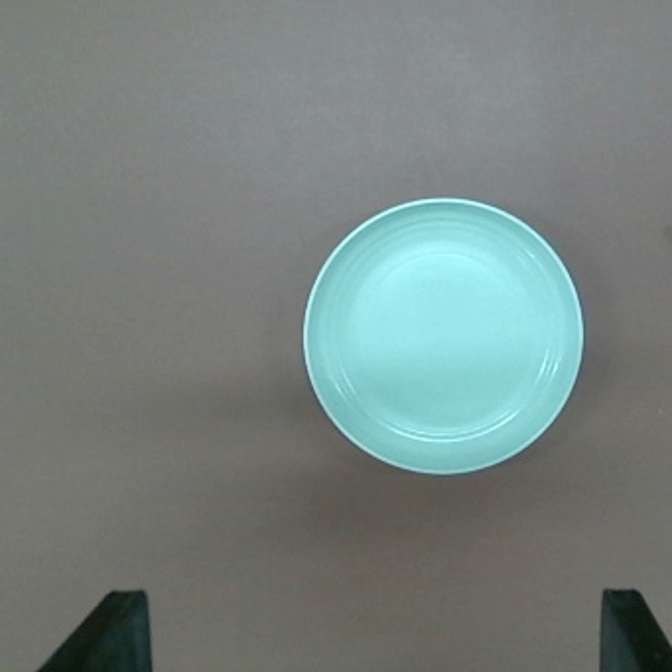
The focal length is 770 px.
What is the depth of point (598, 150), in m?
0.55
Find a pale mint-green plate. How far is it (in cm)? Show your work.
Location: (444, 310)
Edge pixels: (304, 336), (582, 336)
Apparent span = 582 - 304 = 278 px
Real span ≈ 19.6 cm
Depth = focal length · real span / apparent span = 770 · 19.6 / 278 = 54.3 cm
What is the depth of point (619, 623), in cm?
13.5
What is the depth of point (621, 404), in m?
0.57
